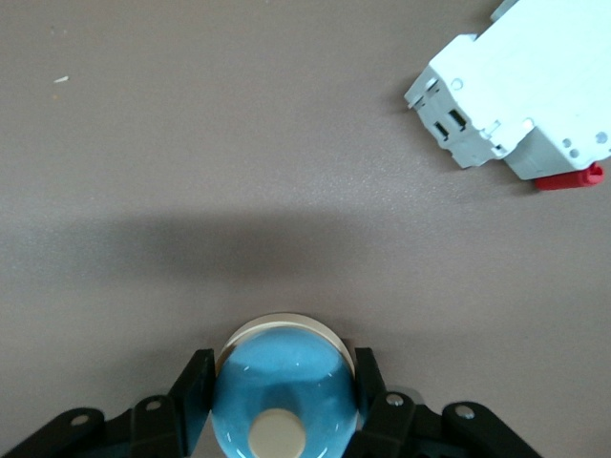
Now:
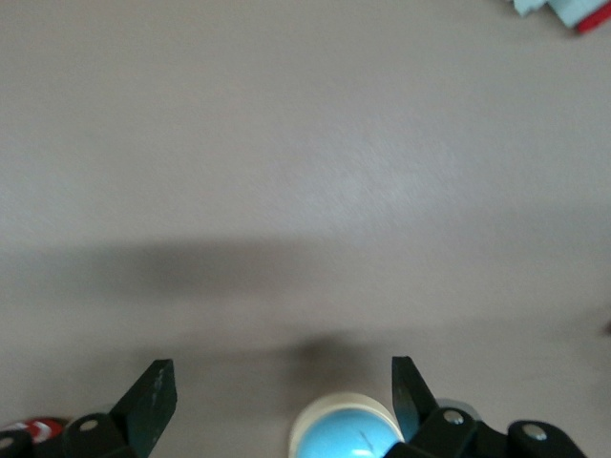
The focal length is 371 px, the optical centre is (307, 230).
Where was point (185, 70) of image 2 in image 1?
[48, 262]
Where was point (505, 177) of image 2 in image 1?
[448, 377]
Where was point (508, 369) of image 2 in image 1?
out of view
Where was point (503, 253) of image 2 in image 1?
out of view
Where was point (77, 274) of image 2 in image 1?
out of view
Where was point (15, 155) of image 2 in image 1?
out of view
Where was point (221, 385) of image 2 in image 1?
out of view
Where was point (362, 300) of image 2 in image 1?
out of view
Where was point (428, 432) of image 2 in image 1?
on the gripper
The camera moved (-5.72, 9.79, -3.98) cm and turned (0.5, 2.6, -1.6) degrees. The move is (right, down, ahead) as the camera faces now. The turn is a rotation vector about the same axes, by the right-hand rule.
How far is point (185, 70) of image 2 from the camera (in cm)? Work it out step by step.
Match in image 1: (48, 262)
Lens distortion: small
With the camera's turn undone = (48, 262) rotated by (-0.5, -2.6, 1.6) degrees = (21, 259)
Disparity in y = 259 - 70 = 189 px
Pixels from centre = 259 - 230 = 29 px
Depth = (focal length × move down - pixels from centre × move ahead) / disparity = (371 × 9.79 - 29 × (-3.98)) / 189 = (3632.09 - (-115.42)) / 189 = 3747.51 / 189 = 19.8 cm
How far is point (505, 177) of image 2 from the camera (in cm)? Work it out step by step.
Match in image 1: (448, 377)
Lens distortion: small
With the camera's turn undone = (448, 377) rotated by (-0.5, -2.6, 1.6) degrees = (425, 382)
Disparity in y = 382 - 177 = 205 px
Pixels from centre = 382 - 230 = 152 px
Depth = (focal length × move down - pixels from centre × move ahead) / disparity = (371 × 9.79 - 152 × (-3.98)) / 205 = (3632.09 - (-604.96)) / 205 = 4237.05 / 205 = 20.7 cm
